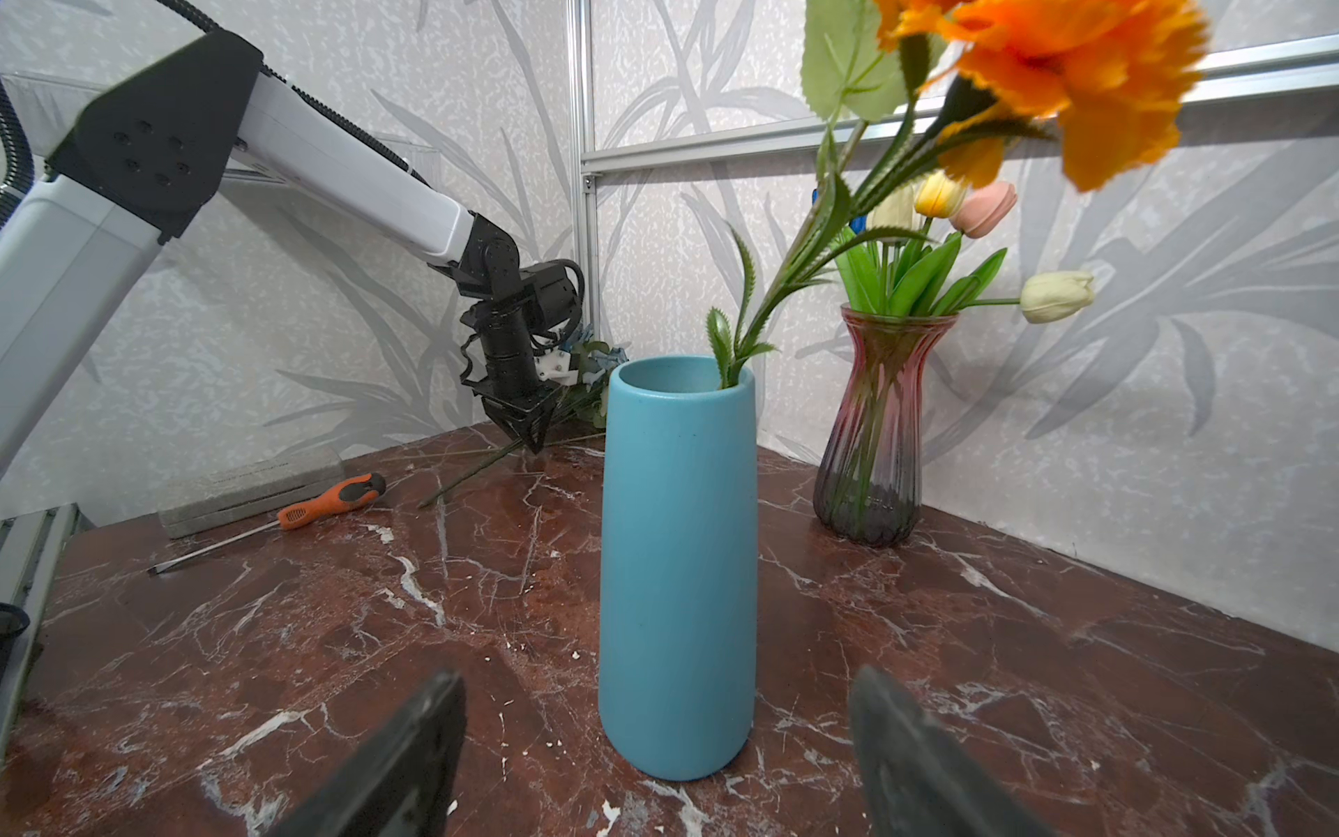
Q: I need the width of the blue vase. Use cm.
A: 8.3 cm.
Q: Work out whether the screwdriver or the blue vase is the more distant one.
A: The screwdriver.
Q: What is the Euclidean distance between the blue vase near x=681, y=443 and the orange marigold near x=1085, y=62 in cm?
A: 15.8 cm.
